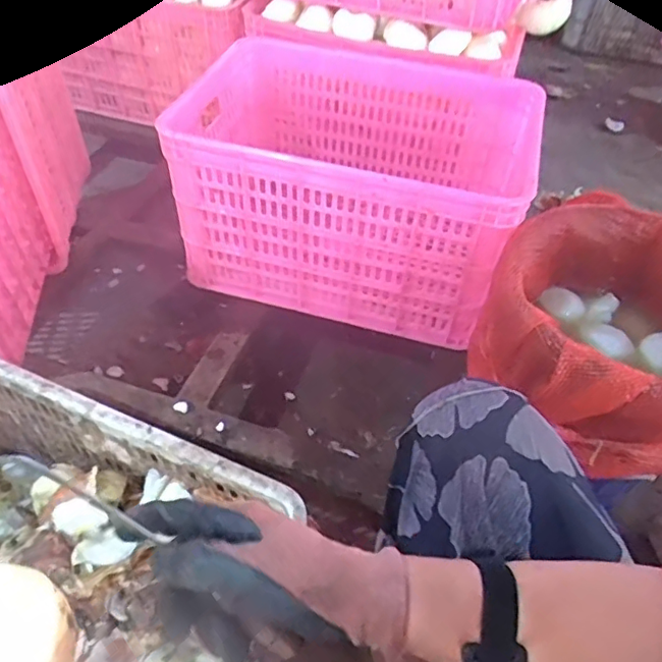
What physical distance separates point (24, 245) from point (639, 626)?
0.890 metres

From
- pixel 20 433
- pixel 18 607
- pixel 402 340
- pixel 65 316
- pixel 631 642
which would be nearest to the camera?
pixel 18 607

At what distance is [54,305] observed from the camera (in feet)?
3.507

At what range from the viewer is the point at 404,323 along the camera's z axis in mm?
935

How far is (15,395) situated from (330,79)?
2.300 feet

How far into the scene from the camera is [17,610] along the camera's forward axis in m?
0.277

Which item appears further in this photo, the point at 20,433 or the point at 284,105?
the point at 284,105

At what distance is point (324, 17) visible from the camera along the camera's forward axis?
1018mm

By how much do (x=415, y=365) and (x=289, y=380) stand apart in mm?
215

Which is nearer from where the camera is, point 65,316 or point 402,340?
point 402,340

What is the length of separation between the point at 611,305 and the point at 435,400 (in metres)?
0.496

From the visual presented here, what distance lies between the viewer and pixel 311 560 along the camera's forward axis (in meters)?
0.327

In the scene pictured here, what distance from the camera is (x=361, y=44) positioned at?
1029 mm

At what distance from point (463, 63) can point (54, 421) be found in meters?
0.810

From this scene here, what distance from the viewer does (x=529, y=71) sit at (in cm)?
183.0

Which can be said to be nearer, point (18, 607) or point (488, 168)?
point (18, 607)

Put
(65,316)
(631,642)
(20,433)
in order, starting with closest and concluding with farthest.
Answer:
(631,642) < (20,433) < (65,316)

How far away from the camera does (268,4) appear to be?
1035mm

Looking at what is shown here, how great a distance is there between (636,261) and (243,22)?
2.565 feet

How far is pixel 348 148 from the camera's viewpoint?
3.545ft

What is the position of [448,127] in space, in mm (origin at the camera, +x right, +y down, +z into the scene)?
(204, -352, 1016)

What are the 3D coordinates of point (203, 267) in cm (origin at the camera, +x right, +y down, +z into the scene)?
(-20.9, -10.4, 95.7)

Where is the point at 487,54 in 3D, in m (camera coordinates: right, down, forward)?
(0.260, -0.460, 0.975)
